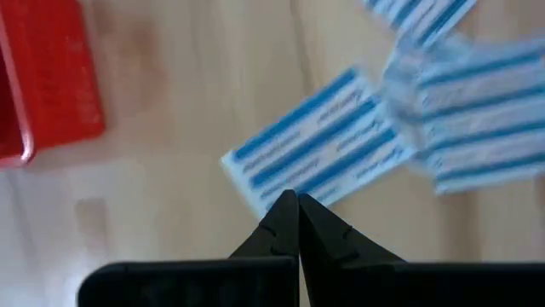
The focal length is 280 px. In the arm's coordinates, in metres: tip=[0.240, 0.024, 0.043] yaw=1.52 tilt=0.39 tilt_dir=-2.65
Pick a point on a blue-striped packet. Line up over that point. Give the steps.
Blue-striped packet: pixel (334, 144)
Where the gripper would land: (309, 189)
Offset right in the picture ≈ 0.013 m
Offset up in the picture ≈ 0.025 m
Picture right, in the arm's axes = (cos(yaw), sin(yaw)) = (cos(1.52), sin(1.52)) = (0.051, 0.999)
Picture up, in the arm's axes = (-sin(yaw), cos(yaw)) = (-0.999, 0.051)
Move = offset right · picture right + offset up · picture up = 0.013 · (0.051, 0.999) + 0.025 · (-0.999, 0.051) = (-0.024, 0.014) m
New position = tip + move = (0.240, 0.024) + (-0.024, 0.014) = (0.216, 0.038) m
Length of the move = √((-0.024)² + 0.014²) = 0.028 m
Lined up before moving (within 0.02 m)? 0.028 ≥ 0.02, so no
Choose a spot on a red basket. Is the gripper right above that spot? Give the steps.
Red basket: pixel (52, 116)
Where the gripper would land: (309, 189)
Offset right in the picture ≈ -0.120 m
Offset up in the picture ≈ 0.038 m
Picture right, in the arm's axes = (cos(yaw), sin(yaw)) = (cos(1.52), sin(1.52)) = (0.051, 0.999)
Picture up, in the arm's axes = (-sin(yaw), cos(yaw)) = (-0.999, 0.051)
Move = offset right · picture right + offset up · picture up = -0.120 · (0.051, 0.999) + 0.038 · (-0.999, 0.051) = (-0.044, -0.118) m
New position = tip + move = (0.240, 0.024) + (-0.044, -0.118) = (0.196, -0.094) m
Length of the move = √((-0.044)² + (-0.118)²) = 0.126 m
Lined up (within 0.02 m)? 0.126 ≥ 0.02, so no
